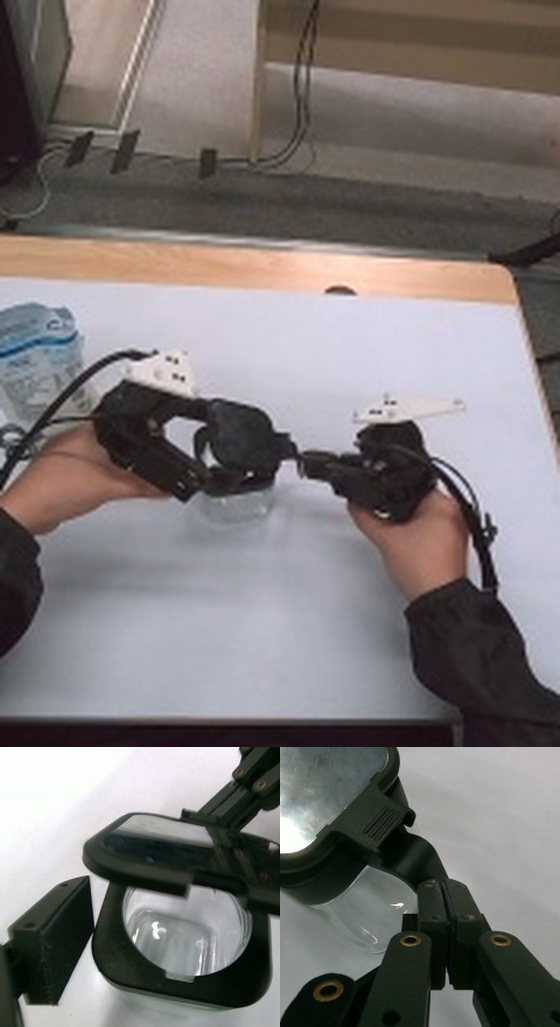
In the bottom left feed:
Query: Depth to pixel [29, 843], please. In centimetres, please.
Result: Roughly 22.8 centimetres
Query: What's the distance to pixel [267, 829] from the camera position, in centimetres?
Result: Roughly 25.8 centimetres
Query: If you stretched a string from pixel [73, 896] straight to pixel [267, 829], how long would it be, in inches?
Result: Roughly 9.5 inches
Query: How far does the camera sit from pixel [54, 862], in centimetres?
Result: Roughly 21.9 centimetres
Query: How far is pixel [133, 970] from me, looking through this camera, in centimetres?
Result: Roughly 9.6 centimetres
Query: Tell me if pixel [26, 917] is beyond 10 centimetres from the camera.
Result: No
